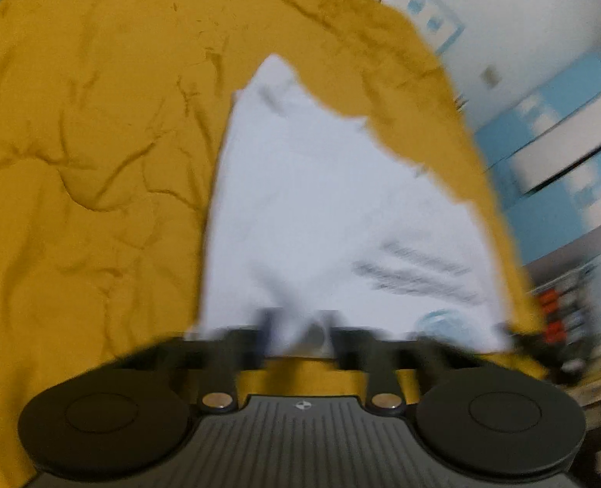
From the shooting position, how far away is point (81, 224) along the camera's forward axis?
13.0cm

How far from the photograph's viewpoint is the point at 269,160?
0.25m

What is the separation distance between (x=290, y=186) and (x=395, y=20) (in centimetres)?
136.4

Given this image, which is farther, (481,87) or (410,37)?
(481,87)

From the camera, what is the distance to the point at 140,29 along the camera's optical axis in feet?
0.75

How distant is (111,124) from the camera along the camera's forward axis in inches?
6.53

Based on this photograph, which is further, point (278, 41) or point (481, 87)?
point (481, 87)

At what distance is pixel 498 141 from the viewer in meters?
1.76

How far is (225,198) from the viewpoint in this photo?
0.660ft

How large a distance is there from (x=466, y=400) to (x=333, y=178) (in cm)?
25.6

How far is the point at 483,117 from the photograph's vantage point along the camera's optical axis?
5.952ft

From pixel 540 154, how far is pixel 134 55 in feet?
7.32

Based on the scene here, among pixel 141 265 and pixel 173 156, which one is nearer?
pixel 141 265

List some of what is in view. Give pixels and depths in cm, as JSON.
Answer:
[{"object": "mustard-yellow quilt", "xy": [108, 145], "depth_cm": 15.9}, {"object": "white T-shirt", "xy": [321, 207], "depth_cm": 25.8}]

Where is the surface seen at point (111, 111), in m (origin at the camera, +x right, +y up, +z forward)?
(-0.144, 0.101, 0.169)

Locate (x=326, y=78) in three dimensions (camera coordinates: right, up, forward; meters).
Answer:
(0.046, 0.290, 0.447)

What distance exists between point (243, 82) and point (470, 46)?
198.4 centimetres

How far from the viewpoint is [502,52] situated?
1.33m
